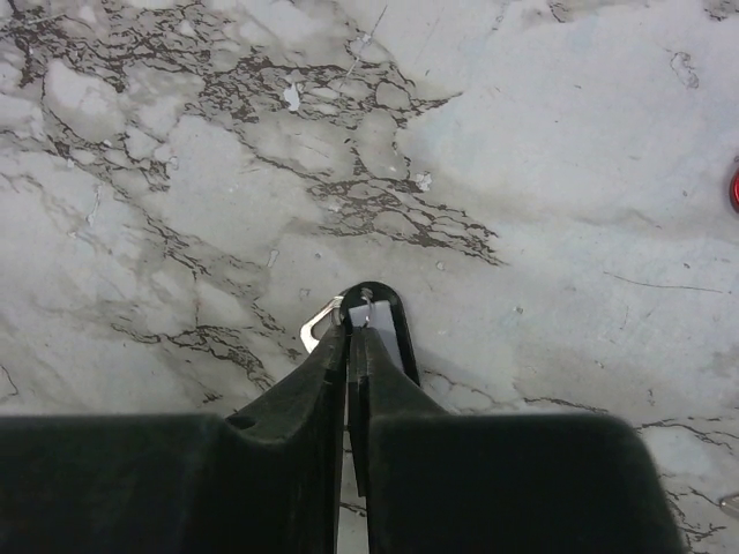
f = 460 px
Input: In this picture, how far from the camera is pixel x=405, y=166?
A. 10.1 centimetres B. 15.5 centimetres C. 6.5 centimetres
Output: B
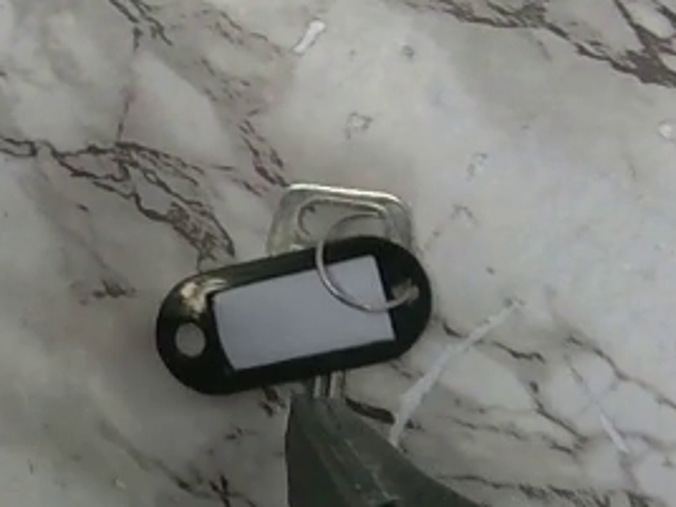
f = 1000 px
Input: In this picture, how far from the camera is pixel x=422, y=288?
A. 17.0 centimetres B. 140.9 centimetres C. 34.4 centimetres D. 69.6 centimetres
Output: A
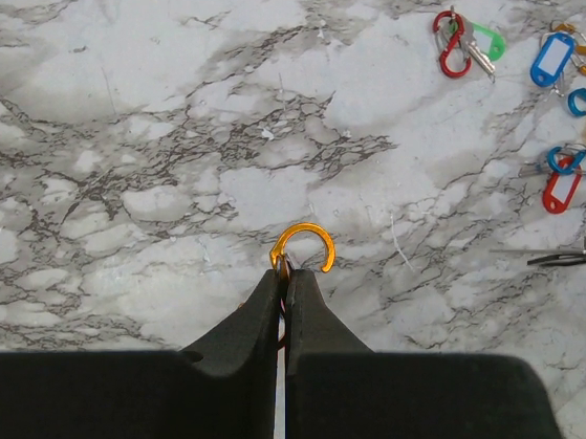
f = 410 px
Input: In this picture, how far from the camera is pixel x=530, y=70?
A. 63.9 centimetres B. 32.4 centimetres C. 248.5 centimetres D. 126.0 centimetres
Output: B
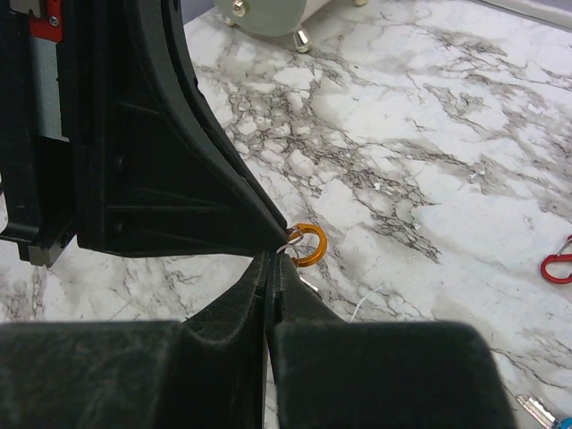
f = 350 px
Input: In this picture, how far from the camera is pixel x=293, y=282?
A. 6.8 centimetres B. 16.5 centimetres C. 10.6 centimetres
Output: C
